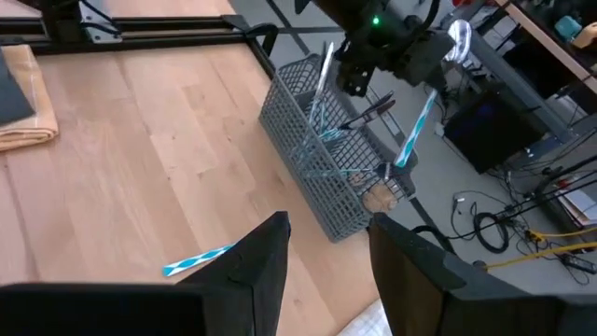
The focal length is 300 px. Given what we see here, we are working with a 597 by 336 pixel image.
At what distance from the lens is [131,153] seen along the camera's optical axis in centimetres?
49.9

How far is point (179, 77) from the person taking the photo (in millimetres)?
622

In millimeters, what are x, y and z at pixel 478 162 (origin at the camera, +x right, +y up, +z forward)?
(1362, 55, 2290)

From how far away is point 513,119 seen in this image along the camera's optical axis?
201.9 centimetres

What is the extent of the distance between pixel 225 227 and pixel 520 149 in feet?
7.421

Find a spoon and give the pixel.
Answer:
[417,128]

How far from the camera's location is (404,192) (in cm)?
46.7

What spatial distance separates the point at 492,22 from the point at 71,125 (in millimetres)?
2738

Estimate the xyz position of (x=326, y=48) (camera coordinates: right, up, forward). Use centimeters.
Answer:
(4.6, 21.8, 53.6)

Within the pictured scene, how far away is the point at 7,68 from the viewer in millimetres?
471

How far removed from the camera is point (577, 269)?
213.5cm

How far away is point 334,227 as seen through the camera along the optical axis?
20.97 inches

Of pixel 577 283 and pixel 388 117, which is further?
pixel 577 283

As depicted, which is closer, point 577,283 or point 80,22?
point 80,22

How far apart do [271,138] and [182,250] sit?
27.7cm

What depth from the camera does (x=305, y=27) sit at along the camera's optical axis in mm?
2468

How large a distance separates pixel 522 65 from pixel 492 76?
0.205 metres
